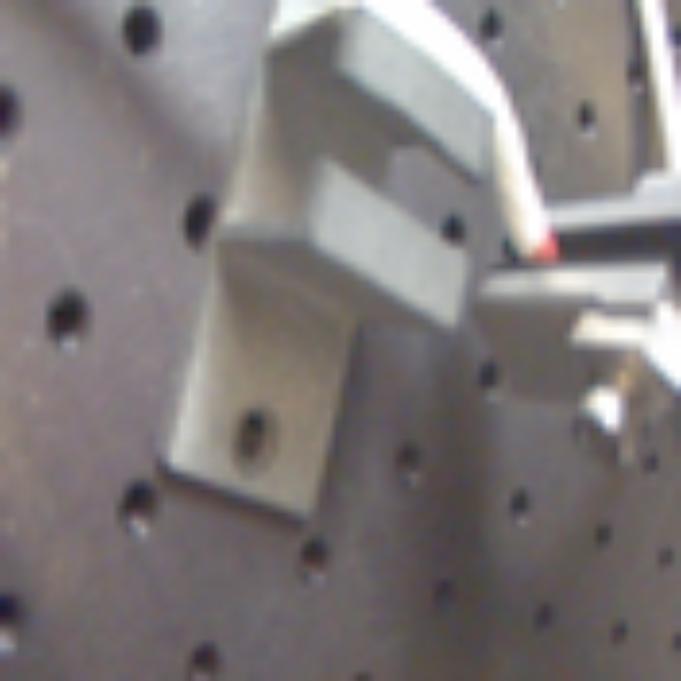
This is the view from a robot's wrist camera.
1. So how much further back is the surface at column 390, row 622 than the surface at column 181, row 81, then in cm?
3.1
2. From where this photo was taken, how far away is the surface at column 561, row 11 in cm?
17.3
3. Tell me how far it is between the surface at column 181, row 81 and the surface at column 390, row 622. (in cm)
8.4
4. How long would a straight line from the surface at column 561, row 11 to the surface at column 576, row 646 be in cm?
11.3
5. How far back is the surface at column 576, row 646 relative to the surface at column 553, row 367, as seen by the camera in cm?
6.1
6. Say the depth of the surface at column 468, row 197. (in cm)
15.8
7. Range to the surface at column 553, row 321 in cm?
12.1
